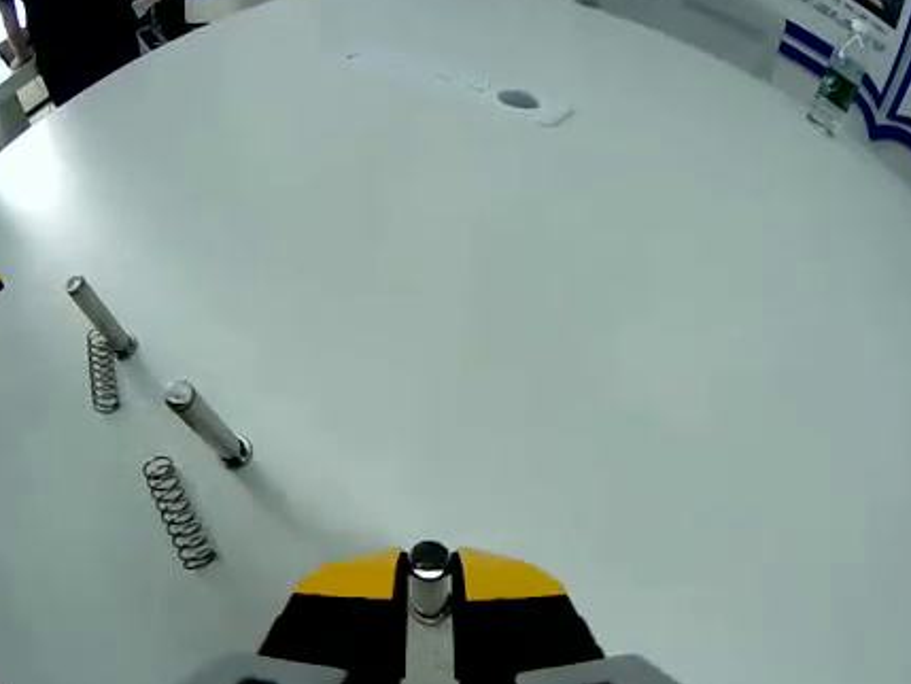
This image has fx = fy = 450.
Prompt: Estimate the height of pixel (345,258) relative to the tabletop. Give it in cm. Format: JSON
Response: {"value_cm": 0.0}

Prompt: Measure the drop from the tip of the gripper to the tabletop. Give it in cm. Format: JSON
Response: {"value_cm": 4.2}

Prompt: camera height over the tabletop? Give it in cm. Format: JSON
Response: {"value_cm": 18.0}

